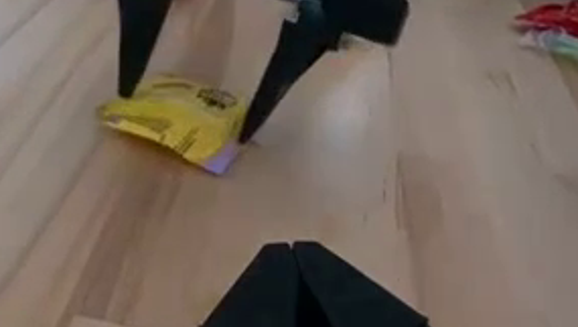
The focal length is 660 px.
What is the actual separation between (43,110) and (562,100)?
1.168 feet

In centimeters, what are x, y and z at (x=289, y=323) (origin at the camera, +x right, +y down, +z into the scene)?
(0.0, 1.9, 7.7)

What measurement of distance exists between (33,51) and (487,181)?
28.7 cm

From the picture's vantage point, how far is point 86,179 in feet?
1.02

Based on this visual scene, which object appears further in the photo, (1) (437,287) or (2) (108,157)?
(2) (108,157)

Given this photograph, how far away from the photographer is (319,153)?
1.215 ft

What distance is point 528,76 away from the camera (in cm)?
51.1

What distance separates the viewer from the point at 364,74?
0.47m

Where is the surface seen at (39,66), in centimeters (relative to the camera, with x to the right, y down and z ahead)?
(-15.5, -6.0, 39.3)

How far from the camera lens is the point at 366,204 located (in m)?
0.34

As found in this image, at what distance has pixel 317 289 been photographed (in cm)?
8.7

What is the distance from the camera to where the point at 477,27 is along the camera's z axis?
58.0 centimetres

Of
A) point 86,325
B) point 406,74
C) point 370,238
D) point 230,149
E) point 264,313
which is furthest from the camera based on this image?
point 406,74

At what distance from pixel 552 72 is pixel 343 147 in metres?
0.23

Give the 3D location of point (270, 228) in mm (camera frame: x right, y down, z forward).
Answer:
(-9, 31, 311)

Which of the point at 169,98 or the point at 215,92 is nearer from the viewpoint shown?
the point at 169,98

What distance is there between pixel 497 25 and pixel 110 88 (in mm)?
363

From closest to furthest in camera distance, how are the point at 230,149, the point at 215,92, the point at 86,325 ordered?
1. the point at 86,325
2. the point at 230,149
3. the point at 215,92

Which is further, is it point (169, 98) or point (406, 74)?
point (406, 74)

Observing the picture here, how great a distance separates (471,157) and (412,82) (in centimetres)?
9.1

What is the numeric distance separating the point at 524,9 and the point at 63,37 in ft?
1.42

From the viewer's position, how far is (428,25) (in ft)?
1.85

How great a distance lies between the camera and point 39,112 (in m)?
0.35
